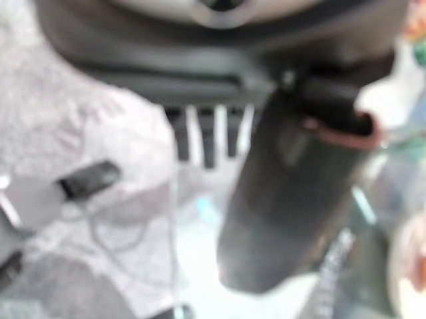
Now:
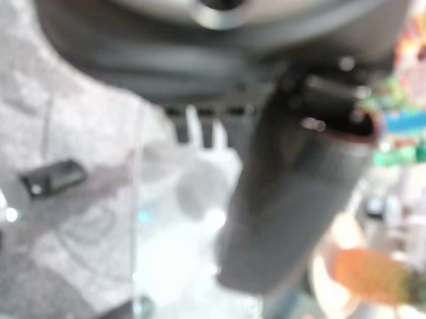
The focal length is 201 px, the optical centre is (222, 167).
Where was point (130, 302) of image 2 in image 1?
[171, 309]
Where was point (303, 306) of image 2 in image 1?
out of view
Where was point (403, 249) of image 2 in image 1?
out of view
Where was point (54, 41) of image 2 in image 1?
on the gripper
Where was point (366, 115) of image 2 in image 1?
on the gripper
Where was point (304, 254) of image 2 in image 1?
on the gripper
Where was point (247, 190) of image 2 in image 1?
on the gripper
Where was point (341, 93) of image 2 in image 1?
on the gripper
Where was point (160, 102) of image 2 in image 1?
on the gripper
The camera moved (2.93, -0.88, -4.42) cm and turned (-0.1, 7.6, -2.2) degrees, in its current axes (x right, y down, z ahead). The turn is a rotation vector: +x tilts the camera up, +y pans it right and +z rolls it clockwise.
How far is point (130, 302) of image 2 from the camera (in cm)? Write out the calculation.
In image 1: (171, 309)
Lens distortion: small
Without the rotation = (171, 309) rotated by (0.1, -7.6, 2.2) degrees = (136, 312)
Shift in y = 312 - 302 = 10 px
Pixels from centre = 312 - 167 = 145 px
Depth = (focal length * move down - pixels from centre * move ahead) / shift = (201 * (-0.88) - 145 * (-4.42)) / 10 = (-176.88 - (-640.9)) / 10 = 464.02 / 10 = 46.4 cm
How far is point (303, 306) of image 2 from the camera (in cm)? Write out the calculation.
In image 1: out of view, so can't triangulate
Estimated depth ≈ 34.9 cm
